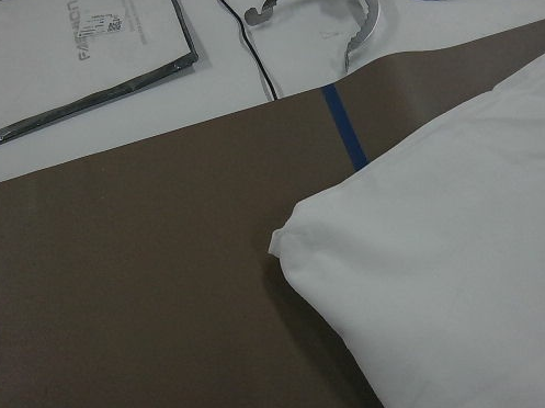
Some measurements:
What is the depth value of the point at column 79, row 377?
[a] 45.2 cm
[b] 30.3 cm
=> b
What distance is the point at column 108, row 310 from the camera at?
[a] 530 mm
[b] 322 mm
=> b
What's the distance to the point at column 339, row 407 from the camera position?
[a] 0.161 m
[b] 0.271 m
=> b
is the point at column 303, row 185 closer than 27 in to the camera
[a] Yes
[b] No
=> a
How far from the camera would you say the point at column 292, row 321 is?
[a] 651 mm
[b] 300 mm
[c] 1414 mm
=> b
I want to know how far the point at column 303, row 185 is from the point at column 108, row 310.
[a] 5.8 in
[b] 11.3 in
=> a
